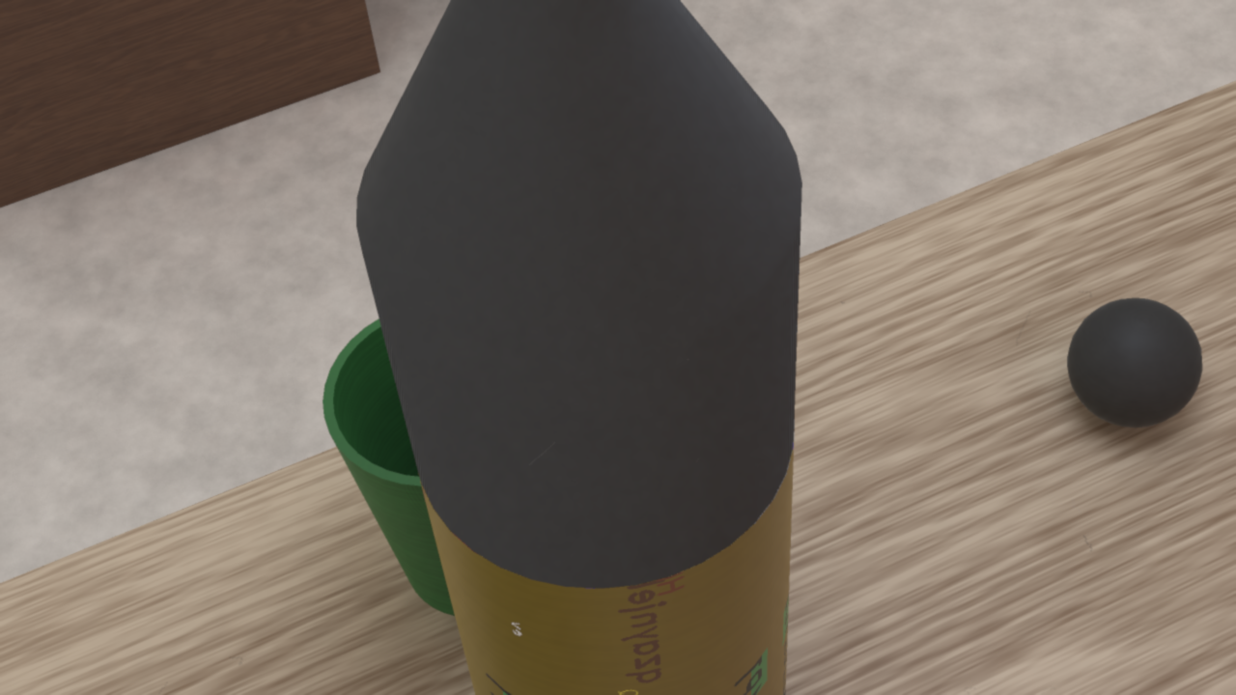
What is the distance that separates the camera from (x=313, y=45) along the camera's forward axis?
202.8 centimetres

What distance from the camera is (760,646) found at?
0.429 m

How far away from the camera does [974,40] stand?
208.0cm

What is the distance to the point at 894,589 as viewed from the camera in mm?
548

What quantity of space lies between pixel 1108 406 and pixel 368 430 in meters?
0.237

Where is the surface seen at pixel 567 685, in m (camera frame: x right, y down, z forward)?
(-0.012, 0.080, 0.411)

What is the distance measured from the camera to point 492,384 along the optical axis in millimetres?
324

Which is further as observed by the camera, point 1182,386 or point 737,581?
point 1182,386

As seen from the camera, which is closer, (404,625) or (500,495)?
(500,495)

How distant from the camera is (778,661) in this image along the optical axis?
0.454 meters

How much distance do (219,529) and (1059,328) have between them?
0.975 feet

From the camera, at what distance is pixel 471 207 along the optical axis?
12.12 inches

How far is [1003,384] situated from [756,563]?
227 mm

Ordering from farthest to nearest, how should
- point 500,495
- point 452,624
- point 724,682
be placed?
point 452,624 → point 724,682 → point 500,495

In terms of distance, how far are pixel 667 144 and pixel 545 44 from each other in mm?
29

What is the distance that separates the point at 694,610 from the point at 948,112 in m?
1.688

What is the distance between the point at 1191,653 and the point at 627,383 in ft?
0.929

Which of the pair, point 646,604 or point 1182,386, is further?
point 1182,386

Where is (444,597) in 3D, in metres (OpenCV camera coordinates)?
(-0.054, 0.078, 0.540)

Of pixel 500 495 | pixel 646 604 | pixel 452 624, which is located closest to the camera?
pixel 500 495

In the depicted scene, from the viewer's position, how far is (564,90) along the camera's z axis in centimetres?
29.5

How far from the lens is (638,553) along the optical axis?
1.198 feet

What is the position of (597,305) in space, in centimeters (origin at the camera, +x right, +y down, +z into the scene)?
(-0.4, -0.7, 31.0)
